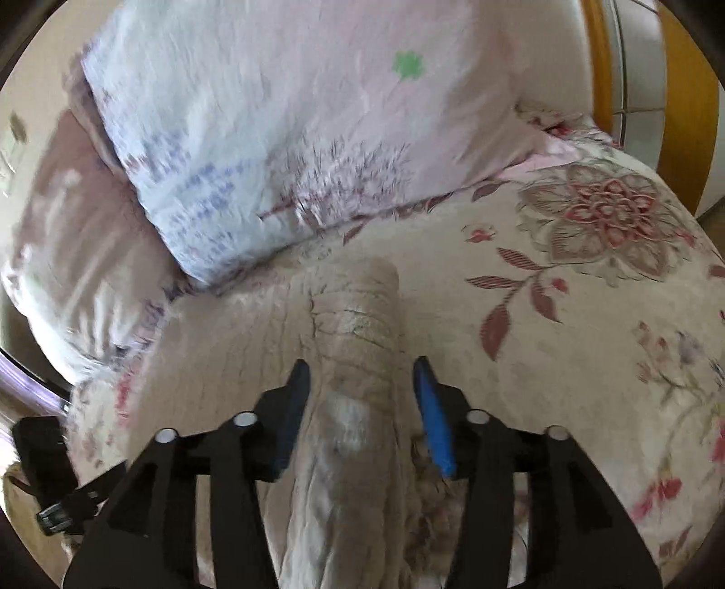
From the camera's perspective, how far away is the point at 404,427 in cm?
14.6

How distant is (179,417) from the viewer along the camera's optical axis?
14.1cm

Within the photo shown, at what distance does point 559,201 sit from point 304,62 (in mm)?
233

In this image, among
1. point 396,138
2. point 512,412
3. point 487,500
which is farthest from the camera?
point 396,138

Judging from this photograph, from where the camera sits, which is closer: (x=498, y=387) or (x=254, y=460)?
(x=254, y=460)

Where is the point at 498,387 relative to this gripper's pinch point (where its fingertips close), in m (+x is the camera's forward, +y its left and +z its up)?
(0.009, -0.076, -0.016)

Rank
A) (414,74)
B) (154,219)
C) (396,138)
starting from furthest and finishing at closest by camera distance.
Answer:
(154,219), (396,138), (414,74)

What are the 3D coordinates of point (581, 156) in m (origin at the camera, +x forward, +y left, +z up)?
(0.203, -0.235, 0.148)

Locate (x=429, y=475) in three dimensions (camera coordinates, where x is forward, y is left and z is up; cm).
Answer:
(12.5, -3.6, -9.8)

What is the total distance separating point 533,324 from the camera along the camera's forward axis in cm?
15.0

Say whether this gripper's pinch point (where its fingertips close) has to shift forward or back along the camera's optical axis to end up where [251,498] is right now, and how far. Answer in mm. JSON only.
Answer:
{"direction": "back", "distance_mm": 78}

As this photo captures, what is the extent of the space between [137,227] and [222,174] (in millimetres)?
156

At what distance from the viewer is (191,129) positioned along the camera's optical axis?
0.542 ft

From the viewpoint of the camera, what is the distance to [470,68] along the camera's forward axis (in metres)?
0.146

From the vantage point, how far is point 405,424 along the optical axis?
14.8 cm

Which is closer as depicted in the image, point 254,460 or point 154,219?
point 254,460

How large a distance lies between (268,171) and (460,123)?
15.5cm

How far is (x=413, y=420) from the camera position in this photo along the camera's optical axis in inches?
5.81

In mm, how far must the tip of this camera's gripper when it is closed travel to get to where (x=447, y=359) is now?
60

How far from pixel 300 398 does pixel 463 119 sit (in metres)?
0.216

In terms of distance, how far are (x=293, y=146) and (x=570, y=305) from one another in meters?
0.225

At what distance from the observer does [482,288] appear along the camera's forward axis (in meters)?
0.178

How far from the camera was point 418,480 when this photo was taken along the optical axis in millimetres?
125

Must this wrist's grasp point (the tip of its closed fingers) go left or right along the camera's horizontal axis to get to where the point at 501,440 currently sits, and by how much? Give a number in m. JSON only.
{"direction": "right", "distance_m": 0.041}

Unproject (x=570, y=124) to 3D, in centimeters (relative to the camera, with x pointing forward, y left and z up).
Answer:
(23.2, -26.7, 21.9)

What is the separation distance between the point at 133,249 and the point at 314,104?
26.2 cm
